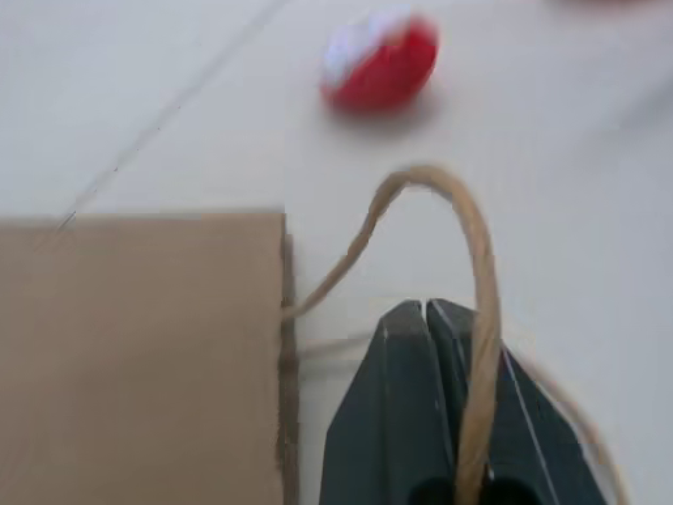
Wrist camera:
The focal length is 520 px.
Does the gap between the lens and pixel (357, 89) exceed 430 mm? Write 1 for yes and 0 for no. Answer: 0
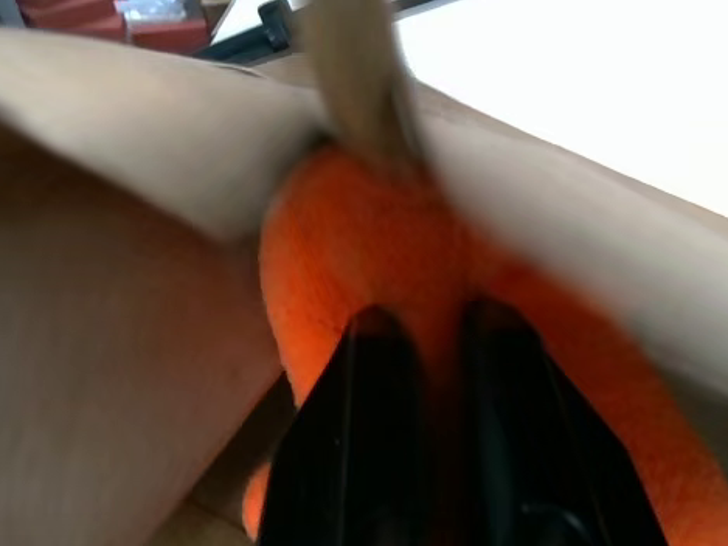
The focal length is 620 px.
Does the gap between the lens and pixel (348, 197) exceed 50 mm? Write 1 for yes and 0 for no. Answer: 1
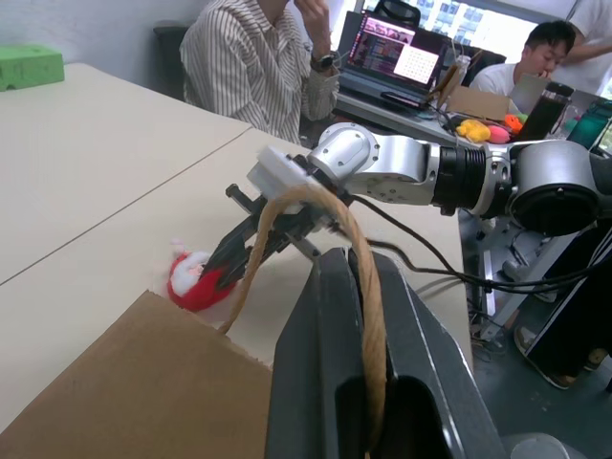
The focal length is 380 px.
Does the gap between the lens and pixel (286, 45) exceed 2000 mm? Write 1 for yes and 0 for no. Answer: 0
